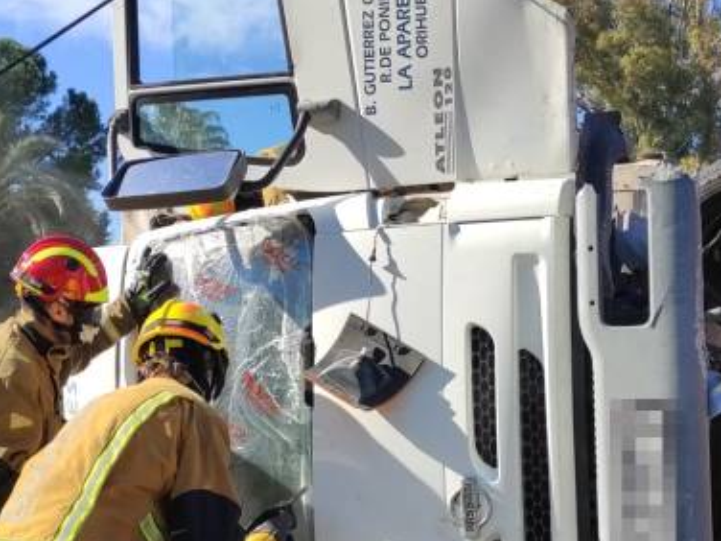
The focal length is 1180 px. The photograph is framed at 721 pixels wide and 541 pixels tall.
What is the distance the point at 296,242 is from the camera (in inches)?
130

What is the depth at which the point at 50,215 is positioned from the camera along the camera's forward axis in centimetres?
2368

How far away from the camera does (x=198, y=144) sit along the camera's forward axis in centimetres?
397

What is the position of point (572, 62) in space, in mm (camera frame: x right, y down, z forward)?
(588, -579, 3380)

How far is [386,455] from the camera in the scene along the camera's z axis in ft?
9.98

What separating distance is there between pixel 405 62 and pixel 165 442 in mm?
1418

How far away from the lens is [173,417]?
9.05 feet

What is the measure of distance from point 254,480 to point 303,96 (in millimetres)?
1196

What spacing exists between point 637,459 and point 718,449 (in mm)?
739

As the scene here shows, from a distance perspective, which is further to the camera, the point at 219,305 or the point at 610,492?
the point at 219,305

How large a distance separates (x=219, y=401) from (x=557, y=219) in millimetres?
1092

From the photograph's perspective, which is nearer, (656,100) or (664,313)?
(664,313)

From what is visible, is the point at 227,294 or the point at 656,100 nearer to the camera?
the point at 227,294

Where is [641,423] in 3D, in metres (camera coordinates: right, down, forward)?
(0.65, 0.35, 2.77)

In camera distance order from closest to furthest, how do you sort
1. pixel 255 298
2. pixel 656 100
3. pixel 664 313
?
pixel 664 313, pixel 255 298, pixel 656 100

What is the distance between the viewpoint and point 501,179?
3405 mm

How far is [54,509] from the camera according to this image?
8.89 ft

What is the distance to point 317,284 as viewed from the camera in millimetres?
3219

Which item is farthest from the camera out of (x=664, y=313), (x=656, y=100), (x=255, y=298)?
(x=656, y=100)

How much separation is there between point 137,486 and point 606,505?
43.5 inches

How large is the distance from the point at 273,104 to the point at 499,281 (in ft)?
3.75

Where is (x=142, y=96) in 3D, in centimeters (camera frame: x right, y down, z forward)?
(-75, -60, 405)

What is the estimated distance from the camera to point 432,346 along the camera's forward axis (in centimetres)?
303
